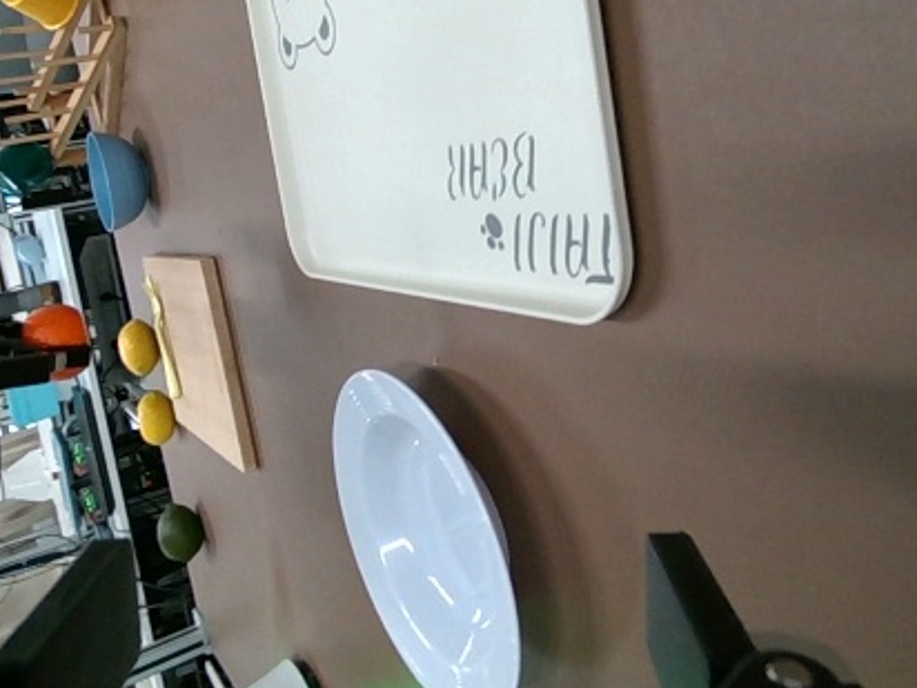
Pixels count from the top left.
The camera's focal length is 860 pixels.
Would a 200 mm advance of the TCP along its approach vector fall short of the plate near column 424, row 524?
Yep.
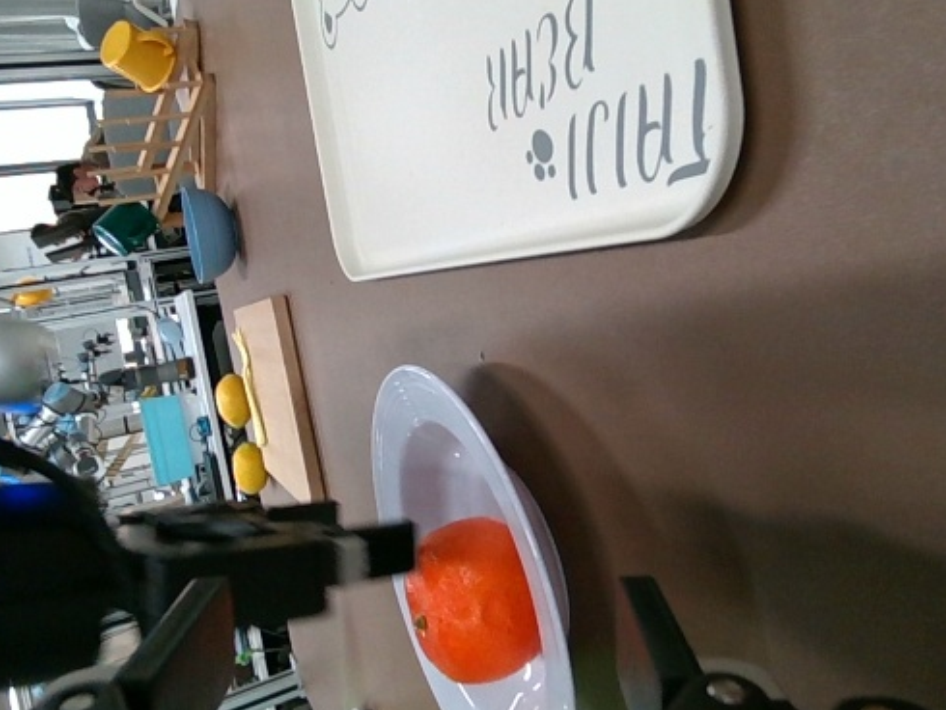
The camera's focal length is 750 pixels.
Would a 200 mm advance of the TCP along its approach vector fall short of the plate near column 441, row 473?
Yep.
